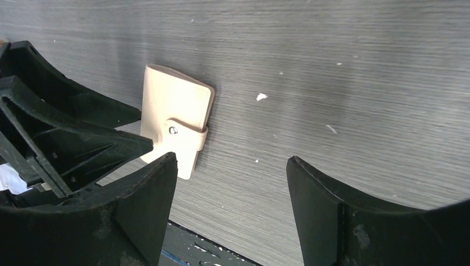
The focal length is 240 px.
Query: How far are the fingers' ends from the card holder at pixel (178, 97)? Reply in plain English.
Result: It's 118 mm.
